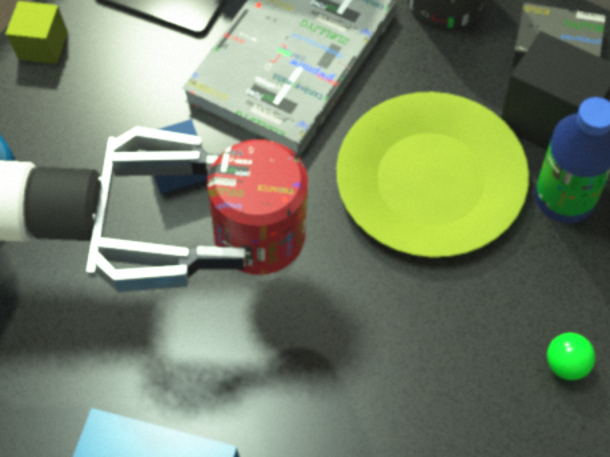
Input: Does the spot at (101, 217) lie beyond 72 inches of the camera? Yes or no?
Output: no
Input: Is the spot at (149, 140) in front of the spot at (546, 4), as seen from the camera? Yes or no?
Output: yes
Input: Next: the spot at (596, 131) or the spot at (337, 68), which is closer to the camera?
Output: the spot at (596, 131)
